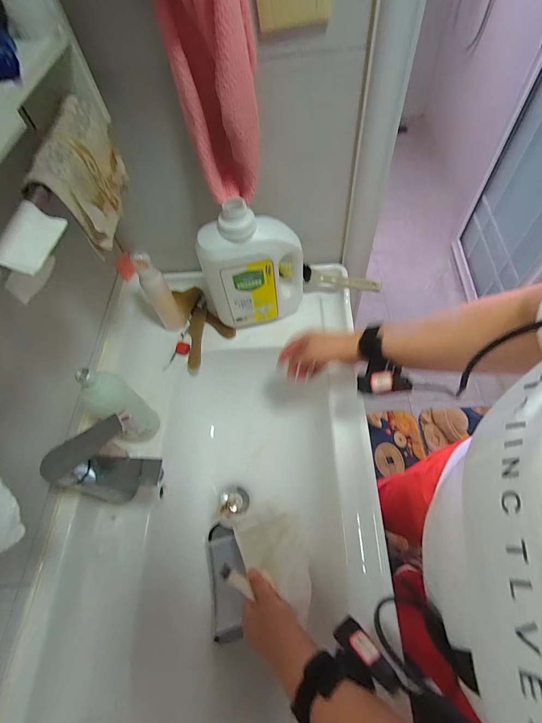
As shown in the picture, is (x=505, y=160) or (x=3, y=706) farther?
(x=505, y=160)

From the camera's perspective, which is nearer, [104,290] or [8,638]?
[8,638]

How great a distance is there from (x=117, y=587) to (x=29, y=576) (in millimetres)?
119

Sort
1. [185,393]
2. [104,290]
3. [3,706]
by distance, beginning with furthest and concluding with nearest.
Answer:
[185,393] > [104,290] > [3,706]

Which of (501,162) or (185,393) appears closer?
(185,393)

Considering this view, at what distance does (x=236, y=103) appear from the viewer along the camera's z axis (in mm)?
437

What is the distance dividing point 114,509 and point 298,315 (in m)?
0.510

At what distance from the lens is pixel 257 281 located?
0.594 meters

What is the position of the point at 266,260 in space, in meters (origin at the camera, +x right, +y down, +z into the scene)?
(-0.008, -0.166, 0.561)

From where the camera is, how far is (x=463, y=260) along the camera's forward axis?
163.0cm

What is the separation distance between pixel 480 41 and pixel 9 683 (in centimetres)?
281.9

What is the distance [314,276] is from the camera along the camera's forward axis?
0.701 m

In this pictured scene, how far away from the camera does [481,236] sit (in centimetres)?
150.3

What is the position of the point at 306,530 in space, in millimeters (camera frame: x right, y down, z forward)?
(63, 299, 599)

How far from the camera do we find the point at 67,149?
0.390m

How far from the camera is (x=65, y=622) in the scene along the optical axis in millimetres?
447

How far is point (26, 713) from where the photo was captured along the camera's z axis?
0.382m

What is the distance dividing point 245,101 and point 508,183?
1.443 metres

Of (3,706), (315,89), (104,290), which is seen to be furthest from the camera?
(104,290)

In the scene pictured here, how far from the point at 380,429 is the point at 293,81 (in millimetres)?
1165

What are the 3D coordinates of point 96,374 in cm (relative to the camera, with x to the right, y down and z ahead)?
(-24.1, 1.8, 47.0)

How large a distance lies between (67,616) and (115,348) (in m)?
0.401

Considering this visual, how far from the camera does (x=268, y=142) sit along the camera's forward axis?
570 millimetres
